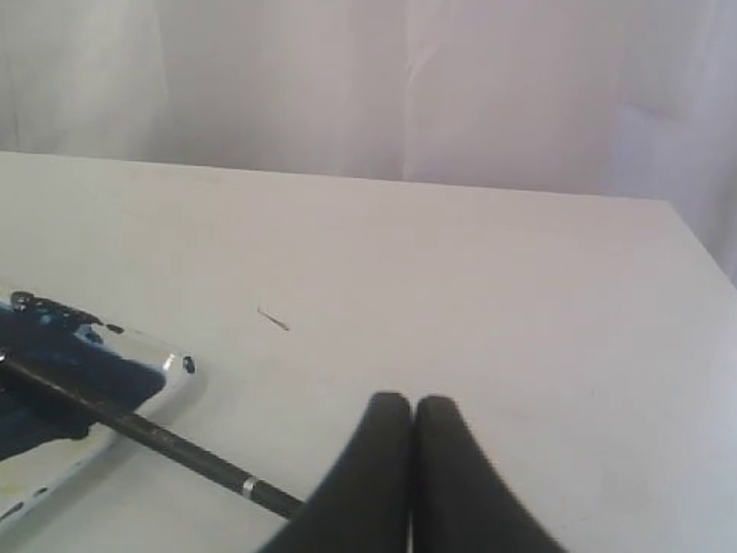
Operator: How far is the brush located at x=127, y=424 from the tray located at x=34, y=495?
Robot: 2.2 in
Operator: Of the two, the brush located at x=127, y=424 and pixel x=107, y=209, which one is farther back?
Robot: pixel x=107, y=209
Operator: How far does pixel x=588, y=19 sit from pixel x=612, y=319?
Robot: 12.7 in
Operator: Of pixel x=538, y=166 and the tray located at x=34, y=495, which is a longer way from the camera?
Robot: pixel x=538, y=166
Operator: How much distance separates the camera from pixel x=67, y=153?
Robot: 31.8 in
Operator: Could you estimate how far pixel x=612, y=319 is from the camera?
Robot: 21.1 in
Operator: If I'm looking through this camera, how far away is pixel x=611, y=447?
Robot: 16.6 in
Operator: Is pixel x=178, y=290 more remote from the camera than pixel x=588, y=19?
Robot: no
